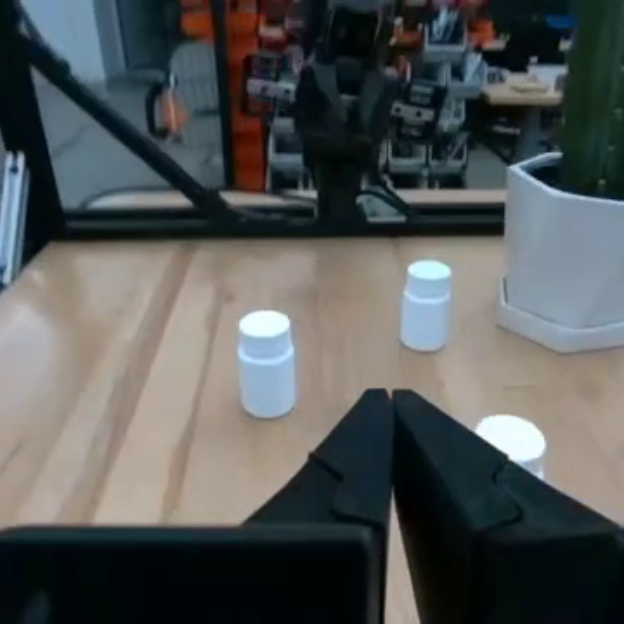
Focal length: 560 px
The bottle located at [266, 349] measures 3.7 cm across.
Comparing the white cap located at [512, 434] with the bottle located at [266, 349], the nearer to the camera is the white cap.
The longest measurement of the bottle located at [266, 349] is around 7.8 cm.
